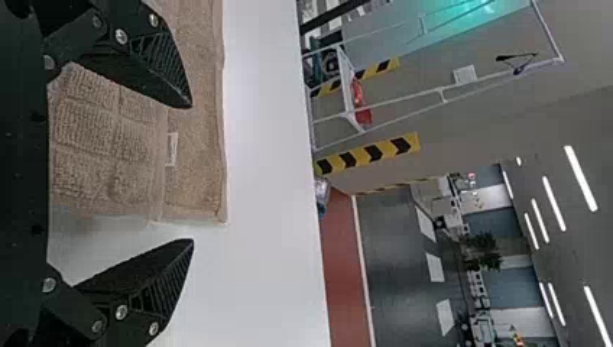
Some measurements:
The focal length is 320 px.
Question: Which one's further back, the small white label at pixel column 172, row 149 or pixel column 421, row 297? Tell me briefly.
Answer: Probably pixel column 421, row 297.

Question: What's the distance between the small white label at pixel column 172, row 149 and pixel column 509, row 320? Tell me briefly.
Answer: roughly 14.19 m

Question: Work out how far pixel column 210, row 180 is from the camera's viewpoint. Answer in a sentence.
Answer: I'd say 0.26 m.

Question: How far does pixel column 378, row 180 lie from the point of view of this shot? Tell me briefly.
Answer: Maybe 2.59 m.

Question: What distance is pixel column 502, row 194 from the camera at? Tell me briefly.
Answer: 10.82 m.

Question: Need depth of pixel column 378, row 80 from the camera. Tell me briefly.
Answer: 2.31 m, roughly.

